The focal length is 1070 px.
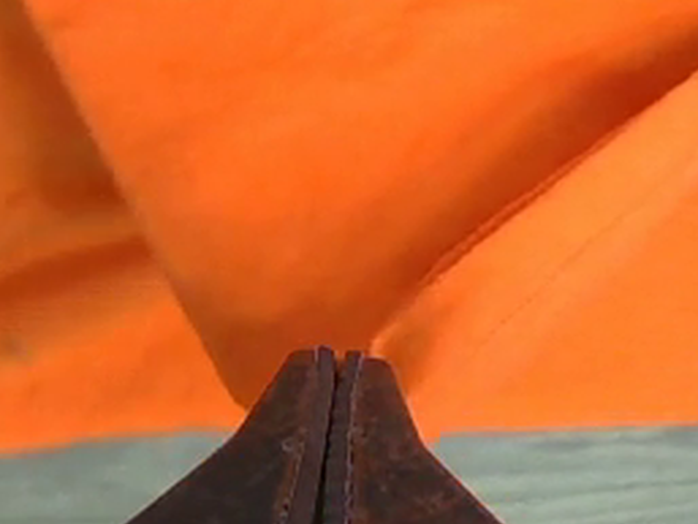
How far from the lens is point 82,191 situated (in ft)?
0.60

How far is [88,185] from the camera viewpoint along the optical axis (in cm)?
18.4

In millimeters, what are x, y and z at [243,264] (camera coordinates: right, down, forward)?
(-19, 0, 190)

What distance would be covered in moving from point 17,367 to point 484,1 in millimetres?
109

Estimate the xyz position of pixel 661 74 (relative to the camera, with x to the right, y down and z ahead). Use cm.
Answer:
(6.5, -3.9, 22.0)

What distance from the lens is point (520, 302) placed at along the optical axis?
188mm

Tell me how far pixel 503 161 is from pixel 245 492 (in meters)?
0.13

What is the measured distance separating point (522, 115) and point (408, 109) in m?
0.03

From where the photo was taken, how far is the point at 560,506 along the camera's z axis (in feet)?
0.95

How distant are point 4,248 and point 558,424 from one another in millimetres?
146

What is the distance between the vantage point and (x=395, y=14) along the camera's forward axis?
0.19 metres

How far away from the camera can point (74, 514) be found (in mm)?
224

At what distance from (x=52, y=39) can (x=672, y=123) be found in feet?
0.39

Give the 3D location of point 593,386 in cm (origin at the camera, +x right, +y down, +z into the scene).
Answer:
(6.2, 3.2, 26.7)

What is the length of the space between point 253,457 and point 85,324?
0.10 m

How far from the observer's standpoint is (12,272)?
0.605 feet

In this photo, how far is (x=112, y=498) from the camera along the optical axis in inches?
8.92

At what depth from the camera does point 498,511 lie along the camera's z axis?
28.0 centimetres
